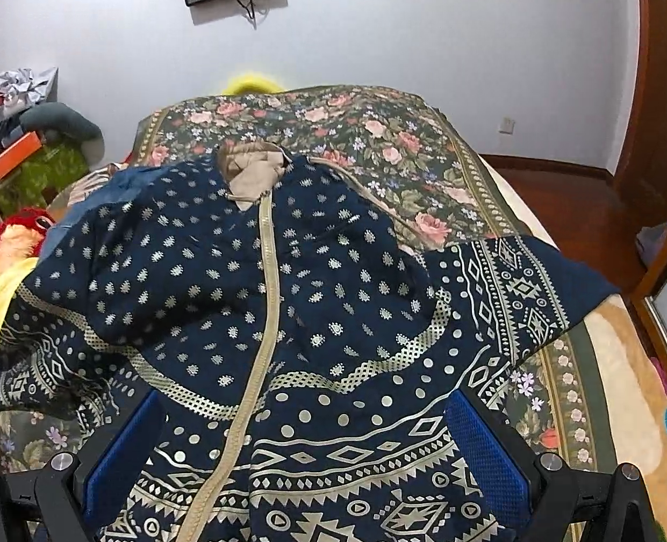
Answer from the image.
(1) 0.13 meters — is point (96, 344) closer than that to the camera?
(A) Yes
(B) No
Solution: (B)
(2) Straight-line distance, point (512, 170) to point (498, 166)?
(A) 0.06 meters
(B) 0.10 meters
(C) 0.04 meters
Solution: (B)
(3) Point (498, 166) or point (279, 103), farther from camera?
(A) point (279, 103)
(B) point (498, 166)
Solution: (B)
(4) Find the difference in distance from the camera, point (512, 170) versus point (80, 226).
(A) 0.69 meters
(B) 1.31 meters
(C) 0.36 meters
Solution: (B)
(5) How much distance separates the camera from point (369, 290)?
(A) 0.28 meters
(B) 0.09 meters
(C) 0.05 meters
(D) 0.16 meters
Solution: (A)
